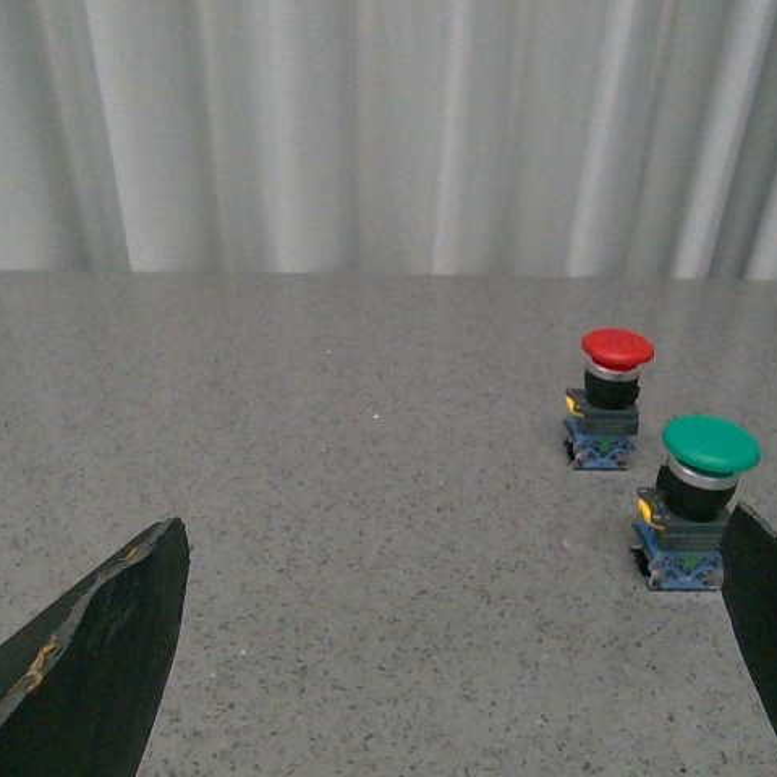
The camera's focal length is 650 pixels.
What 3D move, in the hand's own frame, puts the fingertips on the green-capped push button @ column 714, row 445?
Move the gripper 12.4 cm right, 7.7 cm down and 13.7 cm forward.
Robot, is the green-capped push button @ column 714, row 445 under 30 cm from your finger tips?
Yep.
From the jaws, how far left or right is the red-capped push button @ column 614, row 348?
My estimate is 11.2 cm right.
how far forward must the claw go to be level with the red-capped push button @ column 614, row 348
Still 22.8 cm.
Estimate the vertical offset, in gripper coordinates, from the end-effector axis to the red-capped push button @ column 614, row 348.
In the tool frame, the vertical correction needed to align with the red-capped push button @ column 614, row 348 is 7.7 cm down.
